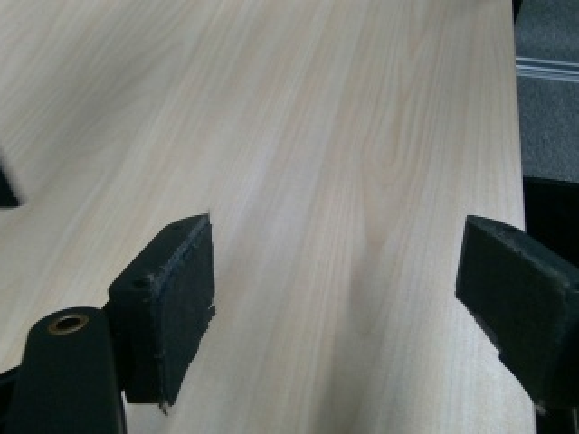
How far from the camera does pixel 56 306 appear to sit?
0.189 meters

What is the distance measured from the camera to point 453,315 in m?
0.169

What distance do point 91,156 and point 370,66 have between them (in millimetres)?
188

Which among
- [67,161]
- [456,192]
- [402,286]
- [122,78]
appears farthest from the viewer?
[122,78]

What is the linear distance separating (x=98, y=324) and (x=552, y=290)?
0.081m

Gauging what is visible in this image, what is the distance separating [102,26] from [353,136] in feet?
0.771

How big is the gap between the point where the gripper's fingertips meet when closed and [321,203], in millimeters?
96

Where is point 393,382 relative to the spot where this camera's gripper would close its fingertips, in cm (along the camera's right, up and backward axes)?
(2.9, -6.0, -4.4)

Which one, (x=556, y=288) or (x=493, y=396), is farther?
(x=493, y=396)

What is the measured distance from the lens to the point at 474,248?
96 mm

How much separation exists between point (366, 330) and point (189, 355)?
4.04 inches

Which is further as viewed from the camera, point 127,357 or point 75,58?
point 75,58

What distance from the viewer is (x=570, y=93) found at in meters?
1.165

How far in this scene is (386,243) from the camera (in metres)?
0.192

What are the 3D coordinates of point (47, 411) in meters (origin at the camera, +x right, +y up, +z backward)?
(-0.031, -0.025, -0.051)

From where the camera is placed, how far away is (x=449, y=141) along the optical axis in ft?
0.730

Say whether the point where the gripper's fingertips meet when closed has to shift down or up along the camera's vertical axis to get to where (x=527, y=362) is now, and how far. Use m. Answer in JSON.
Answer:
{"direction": "down", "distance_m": 0.022}

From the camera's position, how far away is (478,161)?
0.700ft

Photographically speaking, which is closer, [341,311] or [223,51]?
[341,311]

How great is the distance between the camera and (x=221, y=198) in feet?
0.707

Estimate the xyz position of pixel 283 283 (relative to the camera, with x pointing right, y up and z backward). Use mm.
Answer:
(-3, -31, -185)

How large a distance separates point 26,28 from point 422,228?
0.352m

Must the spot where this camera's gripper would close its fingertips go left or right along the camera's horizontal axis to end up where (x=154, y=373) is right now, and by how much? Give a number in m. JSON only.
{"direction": "left", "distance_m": 0.038}

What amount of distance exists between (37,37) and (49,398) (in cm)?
35.9

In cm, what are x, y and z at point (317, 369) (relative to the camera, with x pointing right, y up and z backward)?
(1.2, -6.4, -16.3)

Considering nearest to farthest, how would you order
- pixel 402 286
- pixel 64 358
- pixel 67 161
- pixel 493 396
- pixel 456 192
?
pixel 64 358, pixel 493 396, pixel 402 286, pixel 456 192, pixel 67 161

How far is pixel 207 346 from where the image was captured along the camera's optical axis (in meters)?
0.172
